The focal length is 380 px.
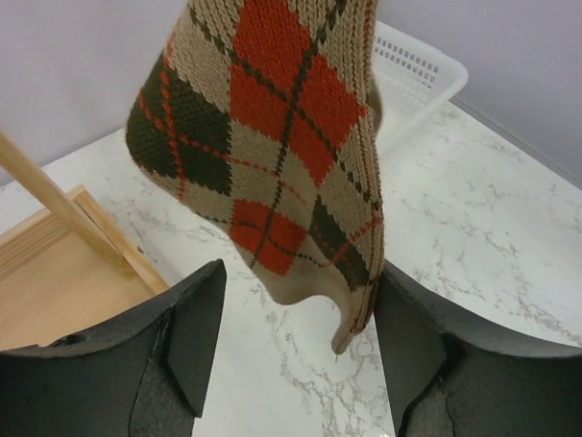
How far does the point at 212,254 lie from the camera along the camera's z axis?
486 mm

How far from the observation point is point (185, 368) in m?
0.101

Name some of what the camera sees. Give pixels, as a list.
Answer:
- argyle sock [276,115]

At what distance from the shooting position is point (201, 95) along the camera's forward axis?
0.097m

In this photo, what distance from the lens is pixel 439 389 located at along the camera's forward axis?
0.248ft

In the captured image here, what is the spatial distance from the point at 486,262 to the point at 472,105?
309 millimetres

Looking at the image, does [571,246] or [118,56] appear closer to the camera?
[571,246]

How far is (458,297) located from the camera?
0.428m

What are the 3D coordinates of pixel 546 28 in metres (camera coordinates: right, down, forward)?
(0.342, -0.254, 0.490)

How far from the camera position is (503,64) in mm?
565

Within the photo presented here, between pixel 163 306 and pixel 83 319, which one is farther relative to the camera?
pixel 83 319

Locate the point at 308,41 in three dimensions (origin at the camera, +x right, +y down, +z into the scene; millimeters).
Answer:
(4, -37, 78)

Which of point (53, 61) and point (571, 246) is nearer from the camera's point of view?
point (571, 246)

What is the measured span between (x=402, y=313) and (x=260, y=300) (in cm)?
35.7

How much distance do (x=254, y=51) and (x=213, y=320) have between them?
90mm

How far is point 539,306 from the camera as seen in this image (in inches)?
16.29

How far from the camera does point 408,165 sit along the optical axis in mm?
541

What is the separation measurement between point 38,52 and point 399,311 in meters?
0.588
